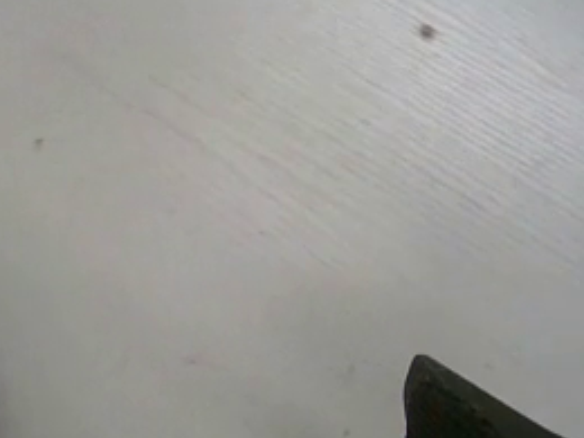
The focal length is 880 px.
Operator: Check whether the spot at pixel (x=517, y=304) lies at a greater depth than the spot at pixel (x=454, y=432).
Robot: Yes
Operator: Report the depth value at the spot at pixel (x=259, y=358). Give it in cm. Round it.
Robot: Maybe 40 centimeters.
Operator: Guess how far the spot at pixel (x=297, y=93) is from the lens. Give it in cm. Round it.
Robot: Depth: 41 centimeters.
